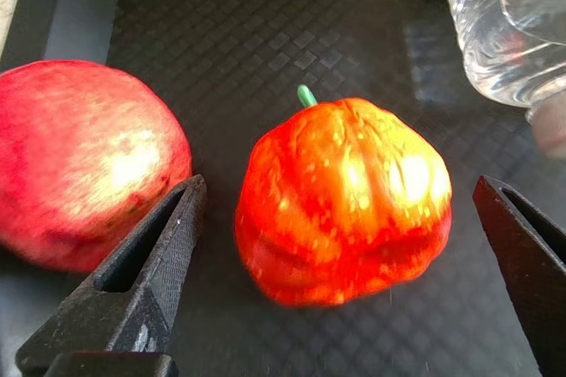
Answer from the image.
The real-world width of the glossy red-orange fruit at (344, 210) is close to 7 centimeters.
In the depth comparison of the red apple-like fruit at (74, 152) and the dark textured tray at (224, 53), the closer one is the red apple-like fruit.
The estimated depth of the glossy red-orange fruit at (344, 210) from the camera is 10 centimeters.
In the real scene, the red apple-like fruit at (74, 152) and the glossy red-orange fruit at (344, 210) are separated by 9 centimeters, point to point.
